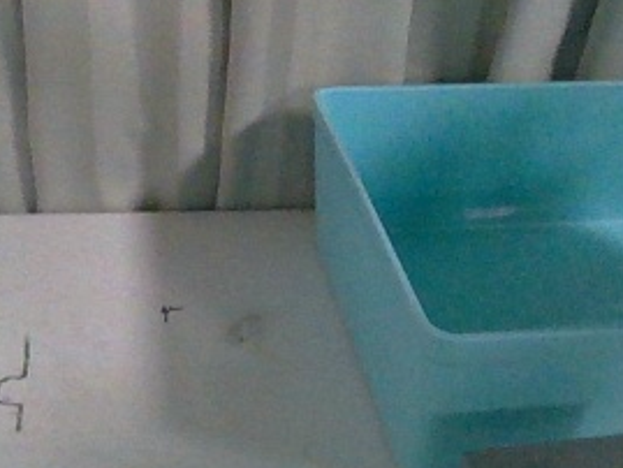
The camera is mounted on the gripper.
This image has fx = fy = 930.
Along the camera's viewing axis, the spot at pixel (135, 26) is 21.1in out.
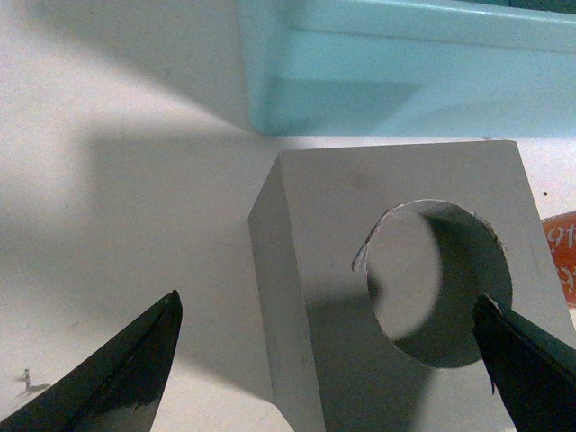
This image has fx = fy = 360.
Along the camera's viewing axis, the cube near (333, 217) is 4.0in out.
